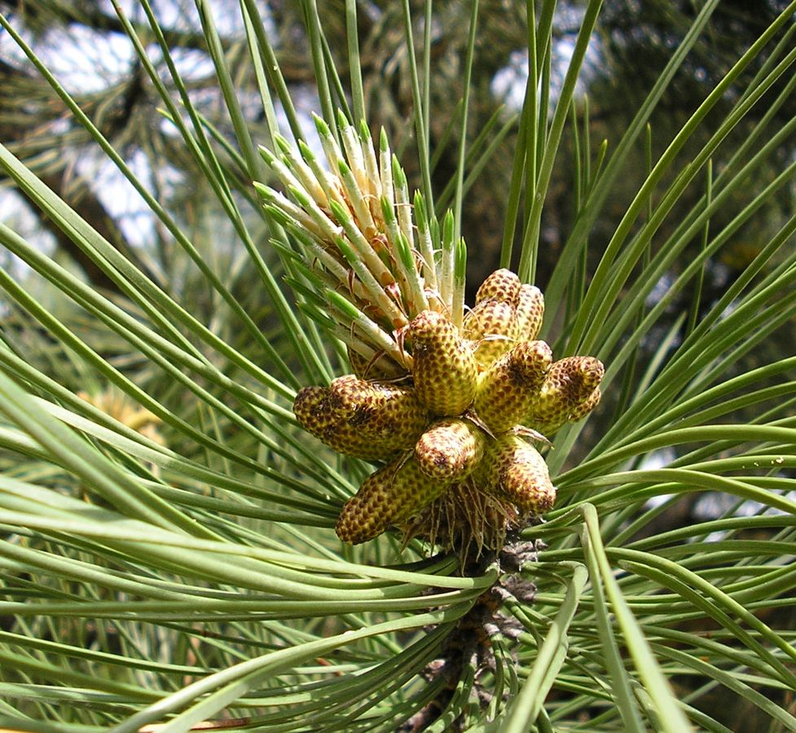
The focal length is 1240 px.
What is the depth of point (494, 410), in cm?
22.2
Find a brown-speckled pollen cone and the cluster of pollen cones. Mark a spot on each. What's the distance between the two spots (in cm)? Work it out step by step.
Brown-speckled pollen cone: pixel (362, 417), depth ≈ 21.9 cm
Cluster of pollen cones: pixel (420, 351), depth ≈ 21.7 cm
Gap in the image plane ≈ 1.6 cm
Depth gap = 21.9 - 21.7 = 0.2 cm
Straight-line distance = √(gap in the image plane² + depth gap²) = √(1.6² + 0.2²) = 1.6 cm
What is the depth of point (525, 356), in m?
0.214
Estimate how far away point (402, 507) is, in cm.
22.2
